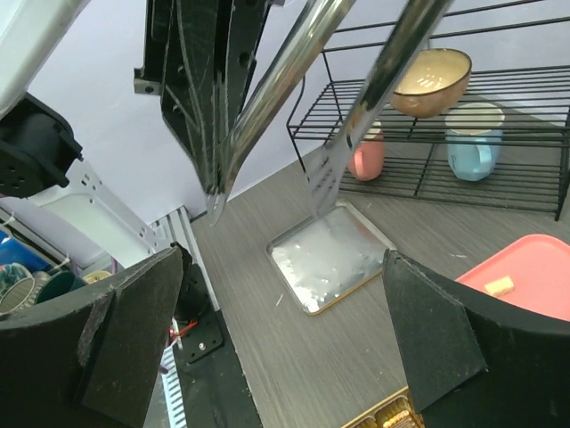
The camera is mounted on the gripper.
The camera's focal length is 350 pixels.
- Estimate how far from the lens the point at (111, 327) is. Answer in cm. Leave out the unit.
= 9.0
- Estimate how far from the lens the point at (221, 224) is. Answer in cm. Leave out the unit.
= 77.1
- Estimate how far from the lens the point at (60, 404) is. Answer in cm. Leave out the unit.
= 7.3
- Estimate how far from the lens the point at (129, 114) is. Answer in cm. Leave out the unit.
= 69.3
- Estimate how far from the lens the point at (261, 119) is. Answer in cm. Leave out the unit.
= 17.3
